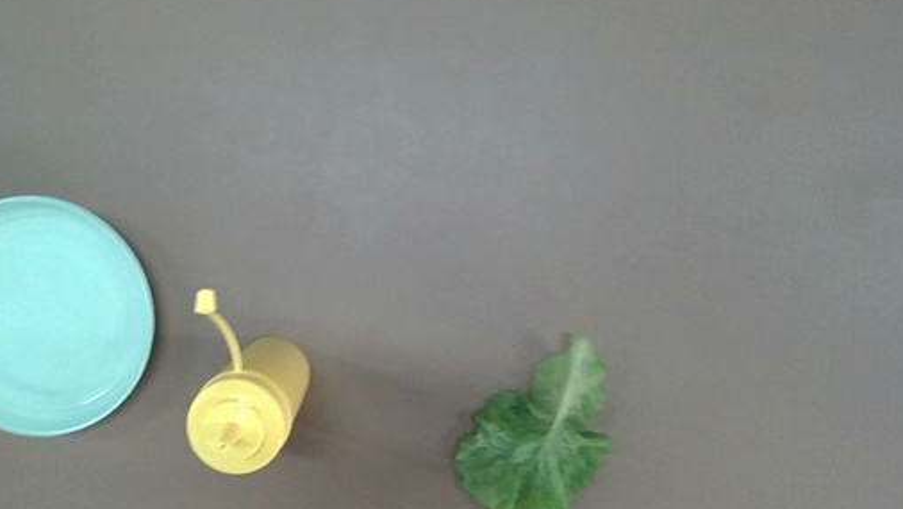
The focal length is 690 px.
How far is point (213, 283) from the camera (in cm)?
58.2
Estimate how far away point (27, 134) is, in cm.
57.2
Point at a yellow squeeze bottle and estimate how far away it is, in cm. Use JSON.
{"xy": [241, 415], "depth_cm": 41.9}
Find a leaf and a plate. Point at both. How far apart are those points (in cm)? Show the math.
Leaf: pixel (530, 454), depth ≈ 57.4 cm
Plate: pixel (36, 324), depth ≈ 58.3 cm
Gap across the image ≈ 43.0 cm
Depth gap = 58.3 - 57.4 = 0.9 cm
Total distance = sqrt(gap across the image^2 + depth gap^2) = sqrt(43.0^2 + 0.9^2) = 43.0 cm
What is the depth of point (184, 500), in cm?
60.8
